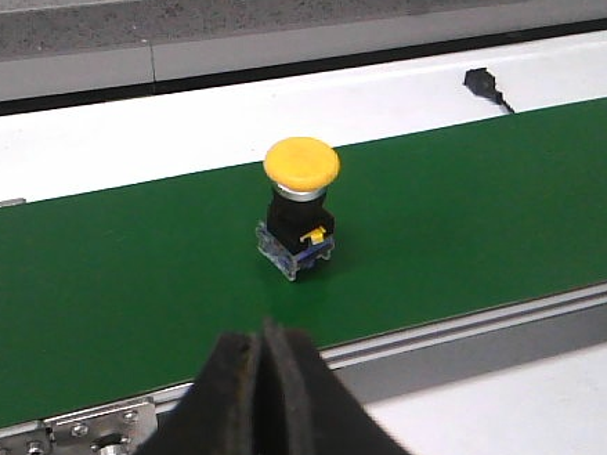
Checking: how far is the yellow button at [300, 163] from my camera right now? 13.3 in.
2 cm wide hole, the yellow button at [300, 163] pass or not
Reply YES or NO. NO.
